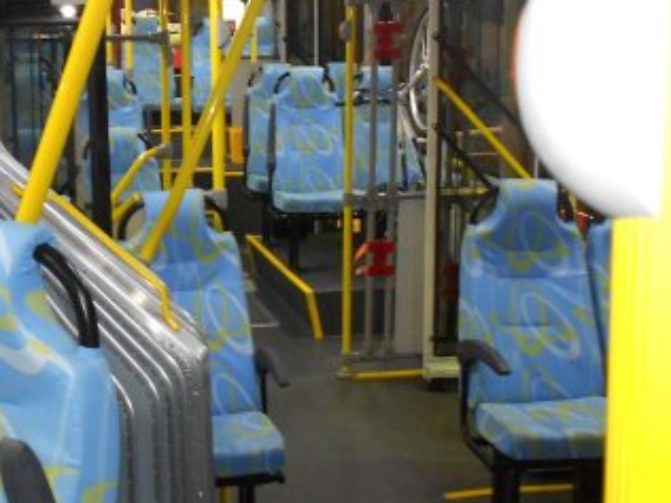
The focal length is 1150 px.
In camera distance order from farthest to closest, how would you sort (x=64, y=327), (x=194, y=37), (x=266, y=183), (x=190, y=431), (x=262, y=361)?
(x=194, y=37), (x=266, y=183), (x=262, y=361), (x=190, y=431), (x=64, y=327)

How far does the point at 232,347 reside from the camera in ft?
14.0

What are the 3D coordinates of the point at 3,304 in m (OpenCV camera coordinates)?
(-0.53, 0.09, 1.81)

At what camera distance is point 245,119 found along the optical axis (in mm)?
11727

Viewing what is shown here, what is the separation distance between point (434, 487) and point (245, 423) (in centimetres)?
123

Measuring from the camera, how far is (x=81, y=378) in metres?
1.77

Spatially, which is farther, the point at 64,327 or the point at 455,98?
the point at 455,98

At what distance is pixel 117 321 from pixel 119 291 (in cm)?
15

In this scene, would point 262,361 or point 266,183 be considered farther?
point 266,183

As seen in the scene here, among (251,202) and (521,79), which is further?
(251,202)

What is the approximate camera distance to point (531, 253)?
186 inches

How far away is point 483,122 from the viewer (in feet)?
20.1

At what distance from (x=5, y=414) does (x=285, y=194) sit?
265 inches

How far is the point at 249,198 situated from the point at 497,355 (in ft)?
18.3

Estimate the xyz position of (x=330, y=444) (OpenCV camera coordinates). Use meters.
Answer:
(-0.03, 0.90, 5.42)

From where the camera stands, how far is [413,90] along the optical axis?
29.7 ft

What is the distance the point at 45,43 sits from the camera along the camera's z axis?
17.5 ft

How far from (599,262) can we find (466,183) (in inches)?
68.8

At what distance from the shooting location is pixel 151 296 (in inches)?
103

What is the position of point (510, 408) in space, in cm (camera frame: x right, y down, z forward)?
(65, 59, 447)

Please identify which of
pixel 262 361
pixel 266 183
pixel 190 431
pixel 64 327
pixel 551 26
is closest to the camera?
pixel 551 26

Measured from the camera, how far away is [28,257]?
6.00ft

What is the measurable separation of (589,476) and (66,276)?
11.2 ft
